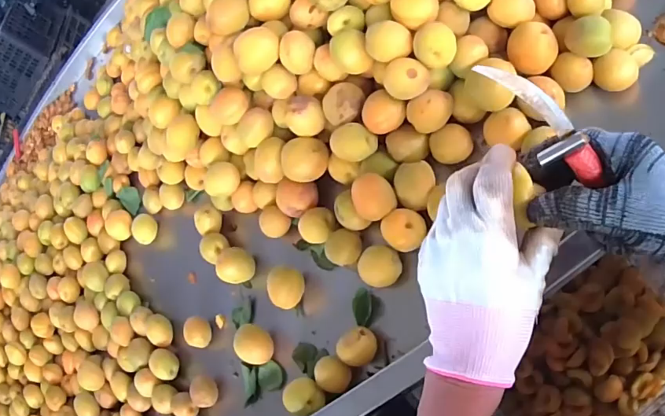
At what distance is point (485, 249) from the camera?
25.8 centimetres

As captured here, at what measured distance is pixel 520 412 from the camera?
69.1 cm

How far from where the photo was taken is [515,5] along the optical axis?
0.416 meters

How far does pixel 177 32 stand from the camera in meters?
0.579

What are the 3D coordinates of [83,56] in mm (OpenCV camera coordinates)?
(-674, -361, 1092)

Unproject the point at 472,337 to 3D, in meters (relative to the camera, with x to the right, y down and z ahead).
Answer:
(0.079, 0.077, 0.269)

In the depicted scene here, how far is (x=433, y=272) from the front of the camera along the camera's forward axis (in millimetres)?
287

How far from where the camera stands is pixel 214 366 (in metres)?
0.608

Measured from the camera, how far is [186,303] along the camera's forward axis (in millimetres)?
667

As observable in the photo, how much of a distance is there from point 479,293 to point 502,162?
8.2cm

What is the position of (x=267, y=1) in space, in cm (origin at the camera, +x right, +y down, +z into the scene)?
(-8.6, -23.2, 52.1)

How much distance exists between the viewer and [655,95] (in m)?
0.381

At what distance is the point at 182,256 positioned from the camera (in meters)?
0.712
